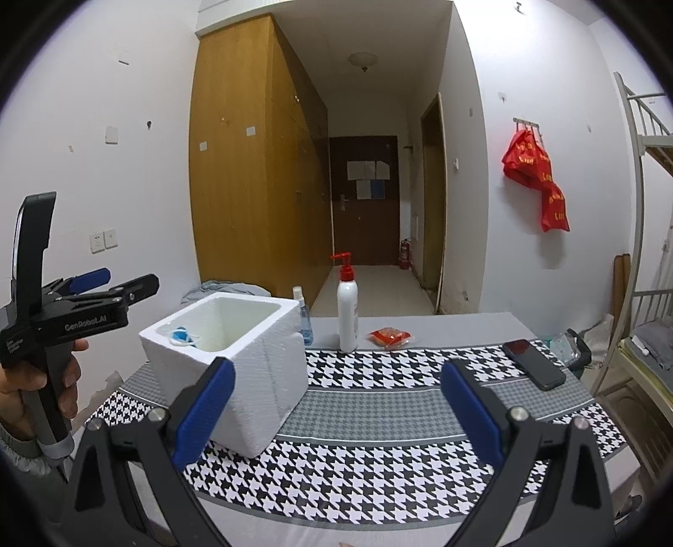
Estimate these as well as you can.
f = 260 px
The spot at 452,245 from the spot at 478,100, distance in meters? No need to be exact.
Going straight from the spot at 452,245 to the spot at 478,100 covers 1.1 m.

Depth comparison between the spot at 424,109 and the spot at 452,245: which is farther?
Given the spot at 424,109 and the spot at 452,245, the farther one from the lens is the spot at 424,109.

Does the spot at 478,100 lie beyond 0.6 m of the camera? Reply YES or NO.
YES

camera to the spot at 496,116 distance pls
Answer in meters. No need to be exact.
The spot at 496,116 lies at roughly 1.0 m from the camera.

